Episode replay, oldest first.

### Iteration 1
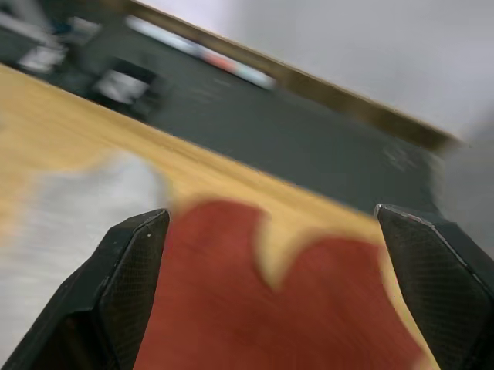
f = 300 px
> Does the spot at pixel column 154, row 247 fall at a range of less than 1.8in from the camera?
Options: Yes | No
No
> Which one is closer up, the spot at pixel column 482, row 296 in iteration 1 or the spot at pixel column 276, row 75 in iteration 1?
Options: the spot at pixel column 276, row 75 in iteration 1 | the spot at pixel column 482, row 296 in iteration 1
the spot at pixel column 482, row 296 in iteration 1
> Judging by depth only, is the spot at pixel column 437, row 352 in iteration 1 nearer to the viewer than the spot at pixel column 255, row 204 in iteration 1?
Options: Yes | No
Yes

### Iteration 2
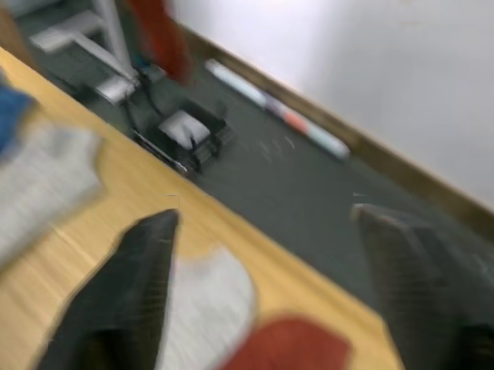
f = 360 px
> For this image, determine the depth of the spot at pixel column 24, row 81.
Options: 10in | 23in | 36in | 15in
15in
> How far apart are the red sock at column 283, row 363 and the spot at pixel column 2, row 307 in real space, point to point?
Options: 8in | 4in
8in
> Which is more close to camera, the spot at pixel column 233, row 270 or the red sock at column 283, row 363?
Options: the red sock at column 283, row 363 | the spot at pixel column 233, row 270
the red sock at column 283, row 363
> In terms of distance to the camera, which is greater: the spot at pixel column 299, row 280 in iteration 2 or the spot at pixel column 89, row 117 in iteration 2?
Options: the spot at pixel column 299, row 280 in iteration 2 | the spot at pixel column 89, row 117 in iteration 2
the spot at pixel column 89, row 117 in iteration 2
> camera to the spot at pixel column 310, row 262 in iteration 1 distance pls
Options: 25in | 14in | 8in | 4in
8in
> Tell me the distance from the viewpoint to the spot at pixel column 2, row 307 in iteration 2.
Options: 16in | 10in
10in
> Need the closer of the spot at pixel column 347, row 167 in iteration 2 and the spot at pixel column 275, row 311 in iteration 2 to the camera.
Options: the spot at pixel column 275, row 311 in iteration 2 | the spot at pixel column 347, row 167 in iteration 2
the spot at pixel column 275, row 311 in iteration 2
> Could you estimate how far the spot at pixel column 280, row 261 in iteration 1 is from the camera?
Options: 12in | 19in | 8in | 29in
8in
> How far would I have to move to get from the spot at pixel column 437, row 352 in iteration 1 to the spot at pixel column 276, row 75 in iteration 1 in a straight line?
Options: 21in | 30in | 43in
43in
